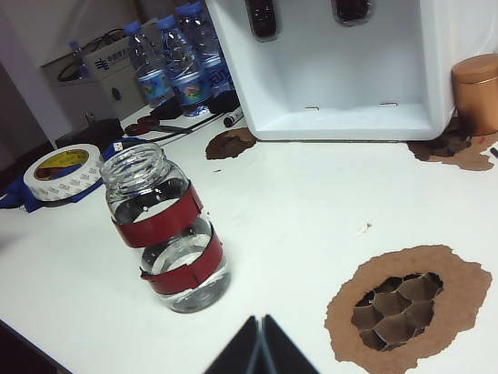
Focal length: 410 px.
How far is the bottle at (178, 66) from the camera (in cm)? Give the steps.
Physical span ≈ 6.0 cm
Opposite edges: (166, 72), (197, 58)
Span in the image = √((197 - 166)² + (72 - 58)²) = 34 px
Depth = focal length · physical span / span in the image = 410 · 6.0 / 34 = 72.4 cm
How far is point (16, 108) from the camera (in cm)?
372.4
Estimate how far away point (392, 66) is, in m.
0.436
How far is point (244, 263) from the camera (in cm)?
36.0
